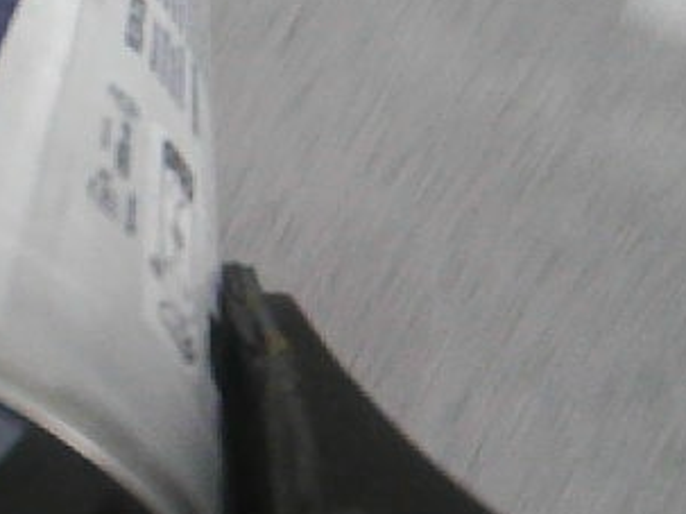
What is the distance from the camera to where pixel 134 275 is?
3.92 inches

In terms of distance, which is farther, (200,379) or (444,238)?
(444,238)

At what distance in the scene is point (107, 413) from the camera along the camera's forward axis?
8.8 cm

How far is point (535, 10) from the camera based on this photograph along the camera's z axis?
0.40 metres

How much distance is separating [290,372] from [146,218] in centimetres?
2.1

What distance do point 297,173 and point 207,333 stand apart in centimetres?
24.8

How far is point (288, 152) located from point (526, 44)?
9.5 centimetres

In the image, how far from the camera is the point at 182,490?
9.3cm

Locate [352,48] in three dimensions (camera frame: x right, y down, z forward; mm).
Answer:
(4, -70, 375)

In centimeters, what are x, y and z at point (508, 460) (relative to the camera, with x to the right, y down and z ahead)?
(4.7, 5.8, 34.3)

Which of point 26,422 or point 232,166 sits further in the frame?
point 232,166

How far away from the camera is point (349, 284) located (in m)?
0.35

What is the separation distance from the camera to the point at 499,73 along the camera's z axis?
15.12 inches

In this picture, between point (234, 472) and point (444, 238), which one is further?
point (444, 238)

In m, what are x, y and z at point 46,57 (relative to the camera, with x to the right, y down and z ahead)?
(-0.029, -0.020, 0.107)

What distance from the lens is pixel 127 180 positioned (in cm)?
10.6

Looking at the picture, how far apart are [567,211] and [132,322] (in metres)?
0.29

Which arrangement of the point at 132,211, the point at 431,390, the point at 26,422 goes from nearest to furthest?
the point at 26,422, the point at 132,211, the point at 431,390

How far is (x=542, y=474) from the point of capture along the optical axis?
0.34 meters

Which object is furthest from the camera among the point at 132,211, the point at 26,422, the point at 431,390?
the point at 431,390

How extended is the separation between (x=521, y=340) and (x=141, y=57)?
9.83 inches

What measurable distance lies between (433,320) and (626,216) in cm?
7.5

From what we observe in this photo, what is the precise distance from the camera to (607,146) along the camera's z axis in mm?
383
